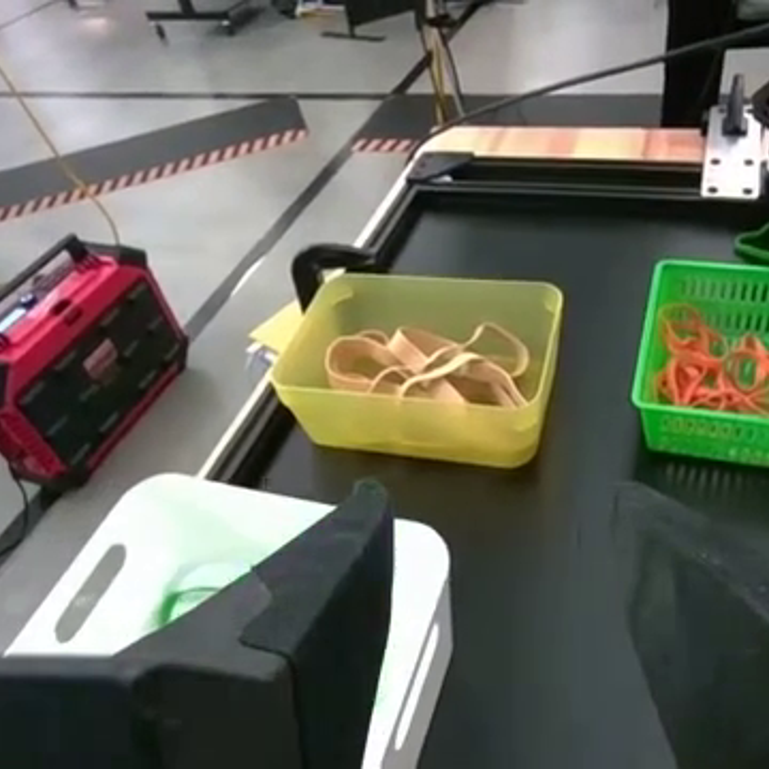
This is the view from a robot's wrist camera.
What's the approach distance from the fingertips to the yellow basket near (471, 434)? approximately 317 mm
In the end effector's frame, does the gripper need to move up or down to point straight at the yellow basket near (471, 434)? down
